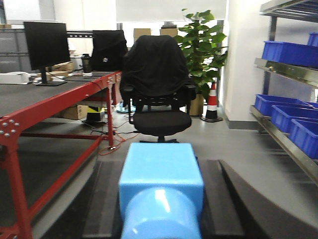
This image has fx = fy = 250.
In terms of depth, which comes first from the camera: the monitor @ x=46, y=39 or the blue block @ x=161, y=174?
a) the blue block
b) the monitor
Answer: a
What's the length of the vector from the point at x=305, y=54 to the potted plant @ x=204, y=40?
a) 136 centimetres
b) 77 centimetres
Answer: a
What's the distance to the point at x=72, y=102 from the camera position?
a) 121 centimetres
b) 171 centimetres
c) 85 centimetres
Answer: b
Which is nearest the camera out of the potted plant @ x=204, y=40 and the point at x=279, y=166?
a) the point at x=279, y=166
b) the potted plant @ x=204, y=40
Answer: a
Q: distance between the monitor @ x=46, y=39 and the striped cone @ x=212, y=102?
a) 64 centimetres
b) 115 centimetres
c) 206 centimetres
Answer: c
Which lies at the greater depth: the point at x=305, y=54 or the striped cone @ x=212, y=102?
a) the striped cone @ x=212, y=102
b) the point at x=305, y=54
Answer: a
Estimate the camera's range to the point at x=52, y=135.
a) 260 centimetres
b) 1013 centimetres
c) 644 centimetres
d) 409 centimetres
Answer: a
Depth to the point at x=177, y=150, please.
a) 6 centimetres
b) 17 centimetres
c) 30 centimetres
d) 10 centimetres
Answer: d
